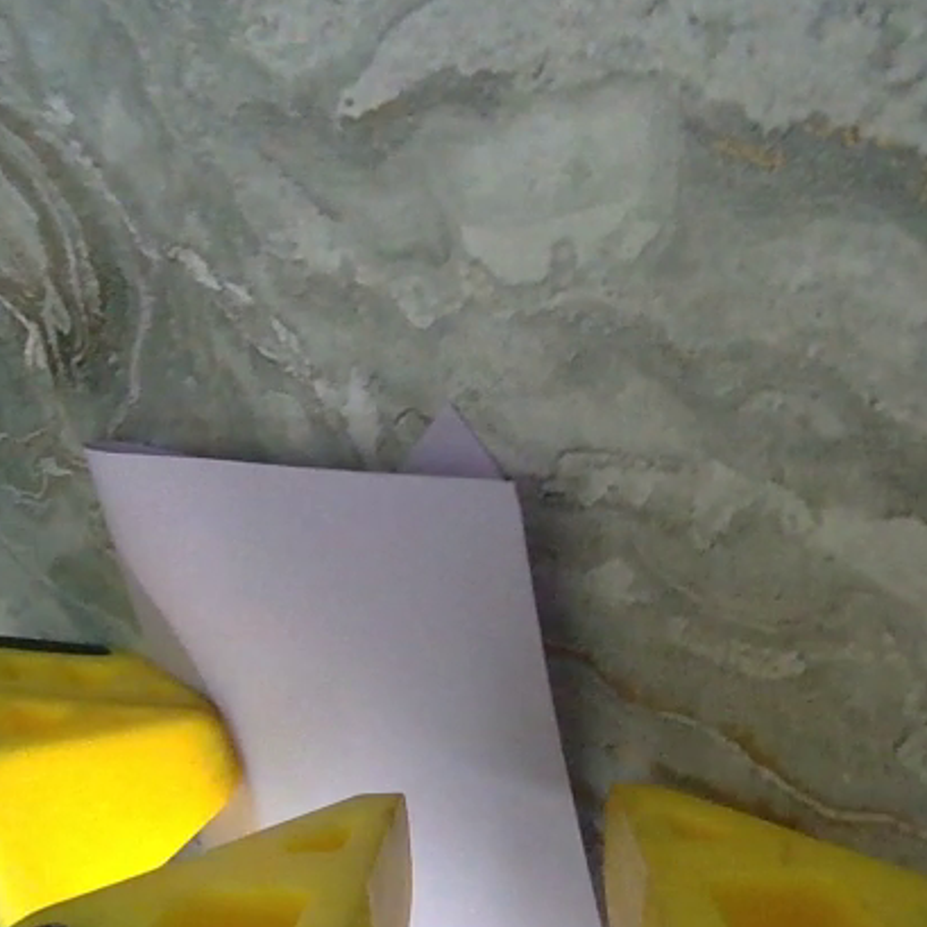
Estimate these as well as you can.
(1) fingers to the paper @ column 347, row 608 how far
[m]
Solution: 0.034 metres
